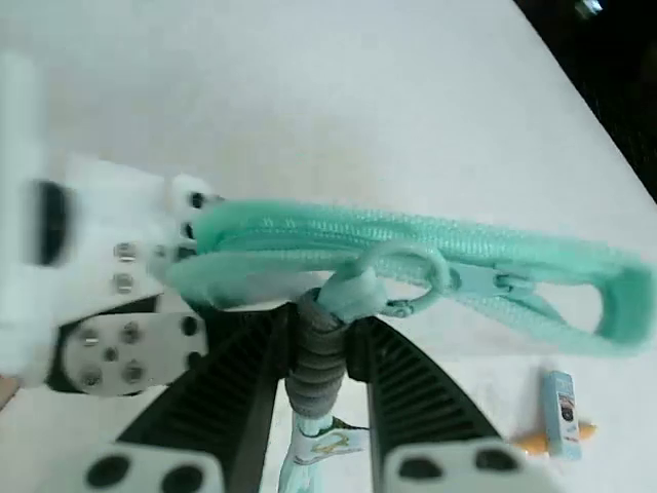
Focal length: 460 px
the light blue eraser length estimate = 2.3 in.
